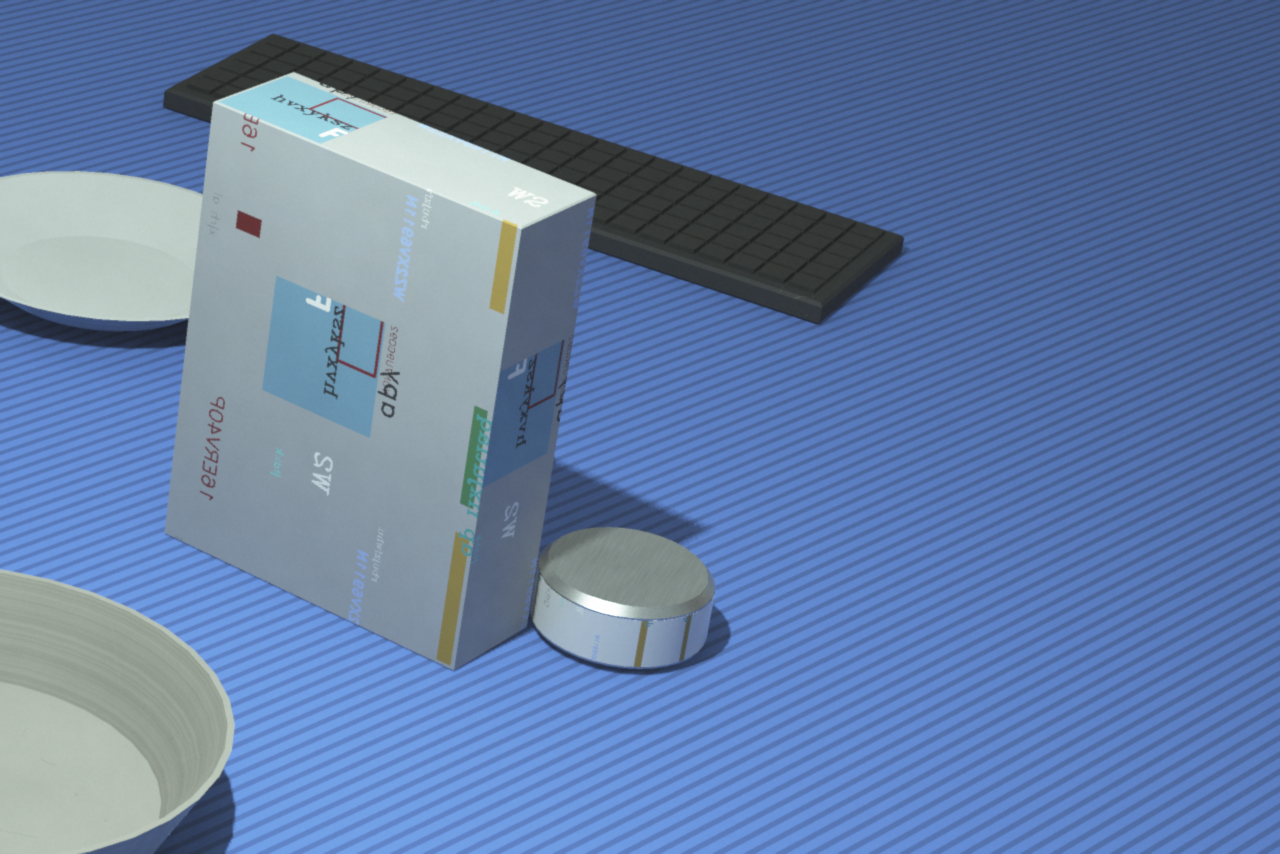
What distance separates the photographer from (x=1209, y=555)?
2037 mm

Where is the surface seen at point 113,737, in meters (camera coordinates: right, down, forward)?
(-0.230, 0.136, 1.706)

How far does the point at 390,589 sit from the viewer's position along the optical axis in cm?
181.6

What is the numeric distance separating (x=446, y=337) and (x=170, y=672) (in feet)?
0.639

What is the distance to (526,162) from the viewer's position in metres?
2.332

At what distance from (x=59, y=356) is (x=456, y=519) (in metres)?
0.347

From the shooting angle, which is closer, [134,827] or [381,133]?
[134,827]

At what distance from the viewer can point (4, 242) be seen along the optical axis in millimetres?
2136

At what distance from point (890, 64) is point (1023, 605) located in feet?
2.433

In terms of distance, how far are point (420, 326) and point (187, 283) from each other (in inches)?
15.88

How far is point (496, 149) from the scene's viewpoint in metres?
2.335

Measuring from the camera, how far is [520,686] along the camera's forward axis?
1807 mm

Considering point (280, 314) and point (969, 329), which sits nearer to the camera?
point (280, 314)

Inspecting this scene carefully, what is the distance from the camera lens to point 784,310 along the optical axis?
2.224m

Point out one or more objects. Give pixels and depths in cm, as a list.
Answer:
- plate (98, 249): 215.3 cm
- box (375, 365): 178.0 cm

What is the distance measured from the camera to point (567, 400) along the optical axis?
2.084 m

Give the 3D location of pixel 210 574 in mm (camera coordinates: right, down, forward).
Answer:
(-204, 70, 1856)

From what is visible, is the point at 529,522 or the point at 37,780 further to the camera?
the point at 529,522
